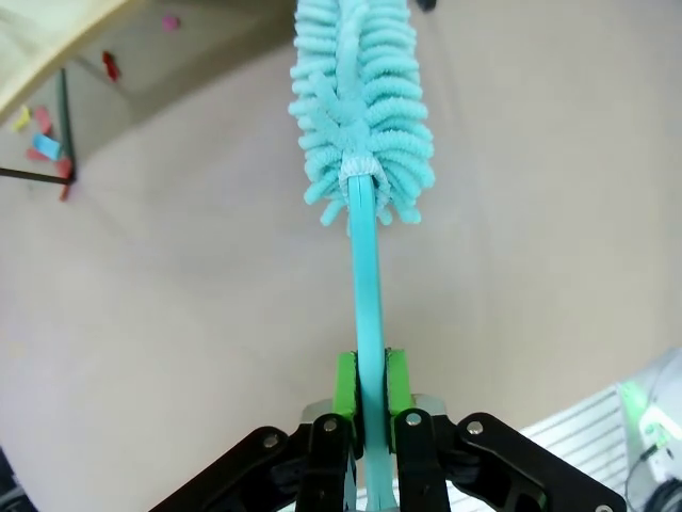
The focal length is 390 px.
The distance from the camera to pixel 396,156 is 5.6 inches.
Relative to the camera, pixel 315,276 sits at a depth of 12.6 inches.
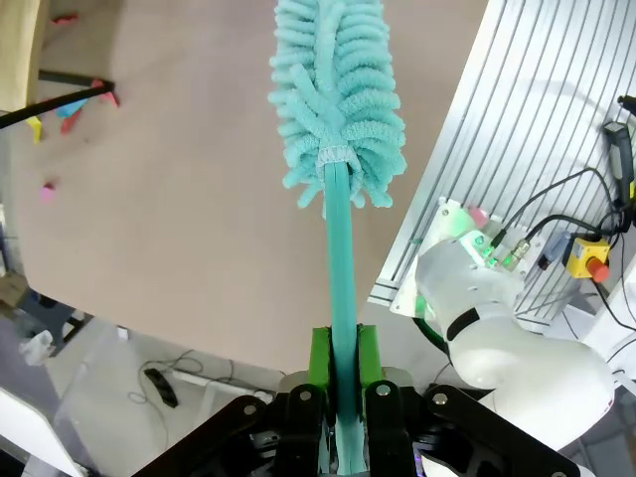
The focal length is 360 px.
The distance from the camera to pixel 429,406 is 3.7 inches.
Relative to the camera, pixel 143,366 sits at a depth of 75.7 inches.
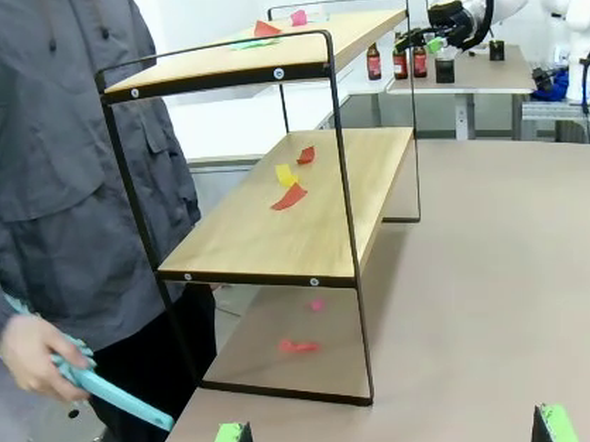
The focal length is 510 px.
The distance from the camera to pixel 2,367 is 76.8 inches.
Relative to the camera, pixel 503,256 sits at a depth of 27.4 inches.
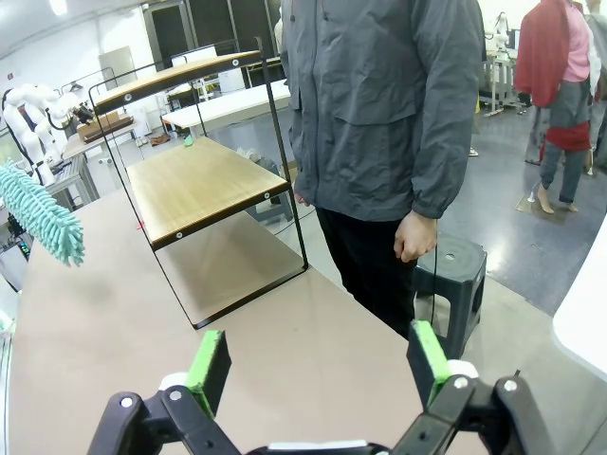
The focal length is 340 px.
The distance from the camera to pixel 141,37 is 192.4 inches.
Relative to the camera, pixel 409,170 sits at a depth of 24.5 inches.
